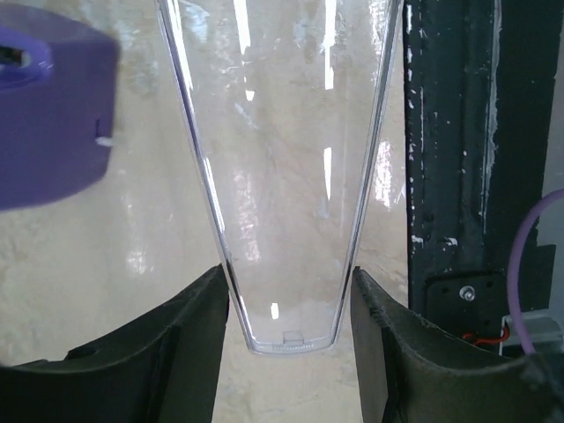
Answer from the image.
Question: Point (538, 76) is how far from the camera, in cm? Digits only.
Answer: 26.5

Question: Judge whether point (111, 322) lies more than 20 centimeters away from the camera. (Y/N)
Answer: Y.

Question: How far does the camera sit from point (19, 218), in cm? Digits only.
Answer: 30.1

